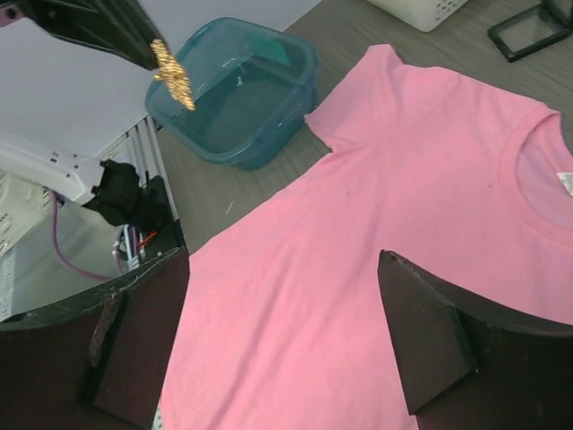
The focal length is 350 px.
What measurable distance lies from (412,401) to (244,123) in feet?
2.035

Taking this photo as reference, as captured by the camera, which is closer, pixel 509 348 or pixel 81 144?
pixel 509 348

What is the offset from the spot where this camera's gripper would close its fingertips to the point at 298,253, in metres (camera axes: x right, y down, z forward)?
(0.018, 0.037, 0.346)

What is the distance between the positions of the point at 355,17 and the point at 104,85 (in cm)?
54.0

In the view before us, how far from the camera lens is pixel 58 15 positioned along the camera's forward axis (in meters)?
0.211

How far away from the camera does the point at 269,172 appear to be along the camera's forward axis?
586 millimetres

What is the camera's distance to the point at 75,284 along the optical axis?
698 millimetres

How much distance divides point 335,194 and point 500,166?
210 mm

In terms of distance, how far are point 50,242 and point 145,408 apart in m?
0.859

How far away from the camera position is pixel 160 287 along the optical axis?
11.7 centimetres

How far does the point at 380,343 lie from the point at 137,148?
2.204 feet

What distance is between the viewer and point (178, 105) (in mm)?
763

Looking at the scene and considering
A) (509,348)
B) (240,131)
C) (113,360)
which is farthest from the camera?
(240,131)

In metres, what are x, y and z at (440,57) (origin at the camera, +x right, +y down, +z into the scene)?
(0.230, -0.237, 0.525)

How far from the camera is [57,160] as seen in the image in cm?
49.6

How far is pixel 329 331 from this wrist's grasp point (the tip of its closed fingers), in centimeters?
31.2

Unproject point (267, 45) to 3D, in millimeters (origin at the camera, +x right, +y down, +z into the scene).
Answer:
(-38, -312, 643)

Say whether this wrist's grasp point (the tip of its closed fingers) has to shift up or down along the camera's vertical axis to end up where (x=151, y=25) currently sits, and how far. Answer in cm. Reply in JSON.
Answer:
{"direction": "up", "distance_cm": 12.5}

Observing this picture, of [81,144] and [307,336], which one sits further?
[81,144]

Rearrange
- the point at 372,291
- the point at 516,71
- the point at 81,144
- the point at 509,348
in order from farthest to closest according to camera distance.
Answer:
the point at 81,144 > the point at 516,71 > the point at 372,291 > the point at 509,348

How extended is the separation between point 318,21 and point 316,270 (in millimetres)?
510

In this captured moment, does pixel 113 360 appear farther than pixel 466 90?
No

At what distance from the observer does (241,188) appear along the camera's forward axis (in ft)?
1.970

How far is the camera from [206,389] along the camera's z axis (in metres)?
0.471

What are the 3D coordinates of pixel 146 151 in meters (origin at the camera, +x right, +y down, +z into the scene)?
(-0.313, -0.139, 0.774)

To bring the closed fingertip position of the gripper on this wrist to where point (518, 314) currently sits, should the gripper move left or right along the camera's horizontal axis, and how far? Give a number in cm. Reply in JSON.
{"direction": "right", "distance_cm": 5.6}

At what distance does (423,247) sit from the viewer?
1.381 feet
